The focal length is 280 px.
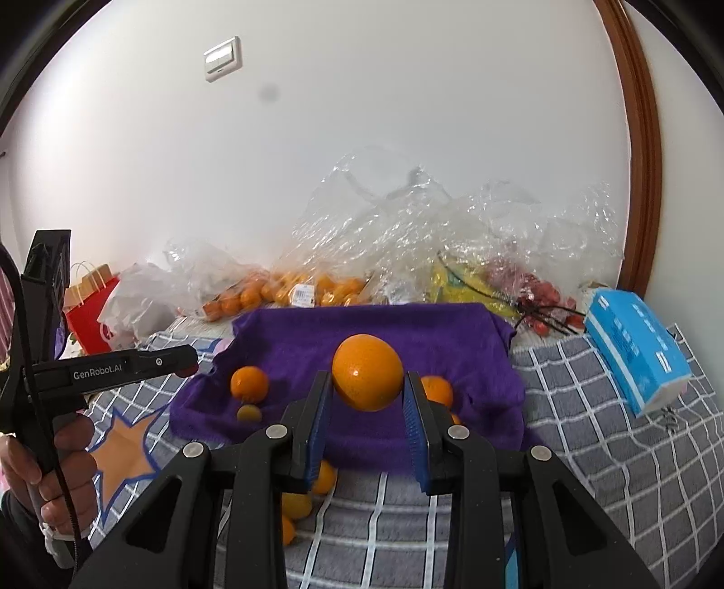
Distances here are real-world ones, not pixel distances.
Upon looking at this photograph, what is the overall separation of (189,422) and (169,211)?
0.528 m

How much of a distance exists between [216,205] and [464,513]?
616 mm

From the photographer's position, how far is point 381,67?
325 mm

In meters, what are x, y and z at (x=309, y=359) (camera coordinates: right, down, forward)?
(-0.073, 0.064, 0.344)

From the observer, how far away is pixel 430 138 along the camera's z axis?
381 mm

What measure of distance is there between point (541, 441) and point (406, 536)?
0.465 ft

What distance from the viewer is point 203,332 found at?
1.443ft

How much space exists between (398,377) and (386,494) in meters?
0.141

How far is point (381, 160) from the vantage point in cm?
41.3

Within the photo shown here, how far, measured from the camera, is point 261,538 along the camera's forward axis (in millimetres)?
40

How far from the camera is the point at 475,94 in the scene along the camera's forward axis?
0.326 meters

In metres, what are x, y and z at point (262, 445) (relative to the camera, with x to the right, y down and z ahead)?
(-0.031, 0.040, 0.071)

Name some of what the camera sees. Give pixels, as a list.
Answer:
- blue tissue pack (638, 354)

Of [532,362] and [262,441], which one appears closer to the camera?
[262,441]

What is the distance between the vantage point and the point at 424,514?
16.3 cm

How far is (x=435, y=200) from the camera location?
40.4 cm

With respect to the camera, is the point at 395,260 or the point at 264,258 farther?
the point at 264,258

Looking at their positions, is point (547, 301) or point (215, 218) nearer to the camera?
point (547, 301)
